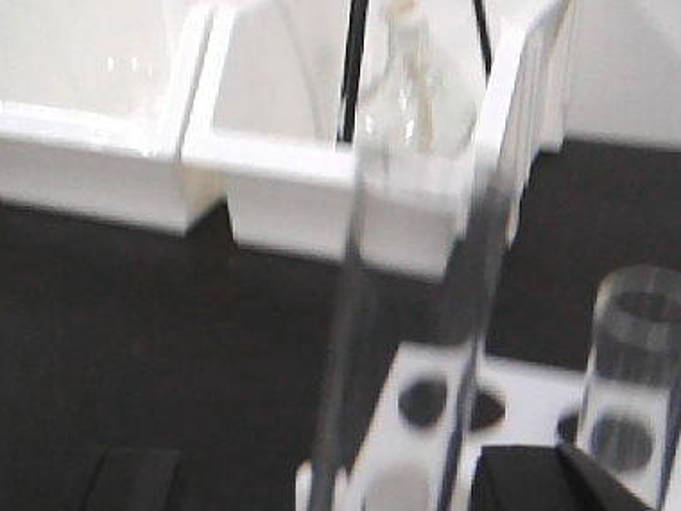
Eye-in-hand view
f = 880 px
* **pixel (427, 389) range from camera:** 12.3 centimeters
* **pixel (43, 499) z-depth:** 30.9 centimeters
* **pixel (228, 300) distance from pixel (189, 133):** 8.5 centimeters
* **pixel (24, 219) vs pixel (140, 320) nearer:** Pixel (140, 320)
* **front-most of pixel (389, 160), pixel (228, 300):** Pixel (389, 160)
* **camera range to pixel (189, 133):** 43.4 centimeters
